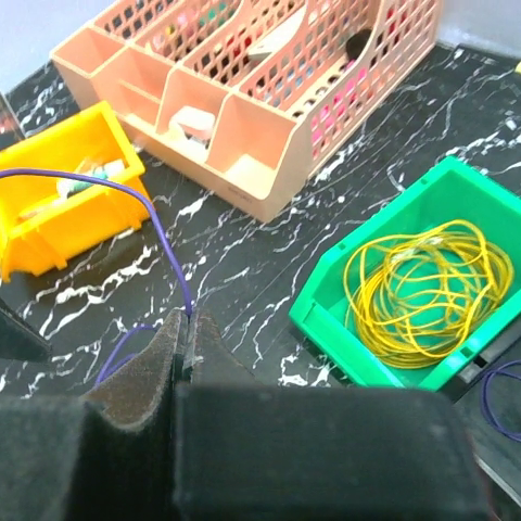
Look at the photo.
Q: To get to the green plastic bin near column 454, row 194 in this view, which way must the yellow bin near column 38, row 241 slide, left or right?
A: Right
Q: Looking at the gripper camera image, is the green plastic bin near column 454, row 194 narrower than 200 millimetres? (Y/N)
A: Y
